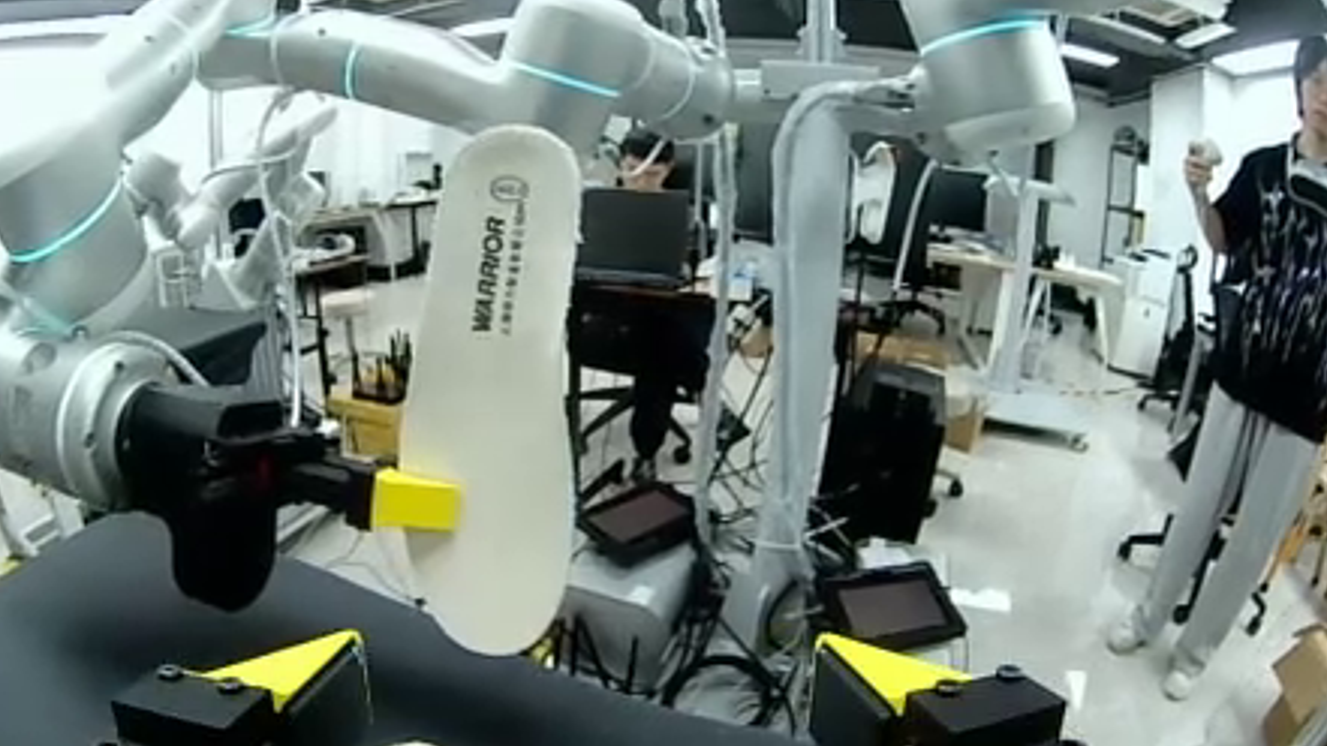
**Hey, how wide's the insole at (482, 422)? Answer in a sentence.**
In reality, the insole at (482, 422) is 7.2 cm wide.

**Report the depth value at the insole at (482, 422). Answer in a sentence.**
The distance from the camera to the insole at (482, 422) is 28.5 cm.

